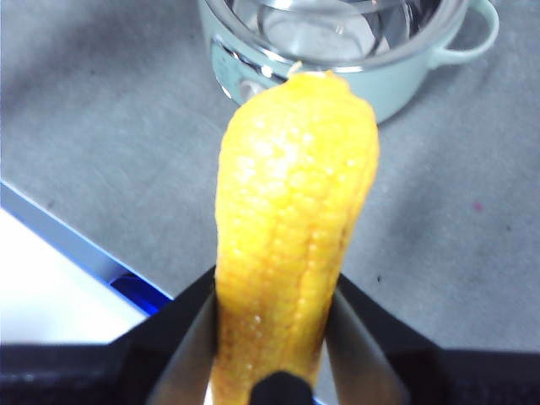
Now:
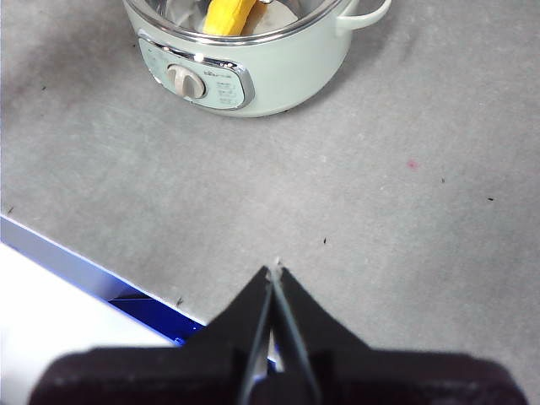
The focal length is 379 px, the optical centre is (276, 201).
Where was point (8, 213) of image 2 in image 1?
[48, 206]
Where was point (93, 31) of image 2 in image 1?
[149, 15]
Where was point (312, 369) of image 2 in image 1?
on the gripper
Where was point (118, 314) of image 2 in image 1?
hidden
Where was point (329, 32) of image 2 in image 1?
[421, 62]
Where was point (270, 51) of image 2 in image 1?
[361, 80]
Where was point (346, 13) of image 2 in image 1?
[444, 46]
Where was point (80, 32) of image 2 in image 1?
[135, 14]
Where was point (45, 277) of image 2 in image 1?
[84, 280]
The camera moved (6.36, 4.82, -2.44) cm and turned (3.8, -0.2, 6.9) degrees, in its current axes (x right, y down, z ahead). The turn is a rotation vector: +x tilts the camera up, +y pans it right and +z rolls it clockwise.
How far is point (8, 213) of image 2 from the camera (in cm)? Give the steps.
Match in image 1: (48, 206)
Lens distortion: small
With the camera's turn undone = (48, 206) rotated by (-3.8, 0.2, -6.9) degrees = (52, 259)
Parallax in y = 259 - 213 = 46 px
Pixels from centre = 259 - 201 = 58 px
Depth = (focal length * move down - pixels from centre * move ahead) / parallax = (379 * 4.82 - 58 * (-2.44)) / 46 = (1826.78 - (-141.52)) / 46 = 1968.3 / 46 = 42.8 cm
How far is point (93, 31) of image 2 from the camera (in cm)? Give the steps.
Match in image 1: (149, 15)
Lens distortion: small
With the camera's turn undone = (149, 15) rotated by (-3.8, 0.2, -6.9) degrees = (135, 61)
Parallax in x = 135 - 93 = 42 px
Pixels from centre = 135 - 276 = -141 px
Depth = (focal length * move right - pixels from centre * move ahead) / parallax = (379 * 6.36 - (-141) * (-2.44)) / 42 = (2410.44 - 344.04) / 42 = 2066.4 / 42 = 49.2 cm
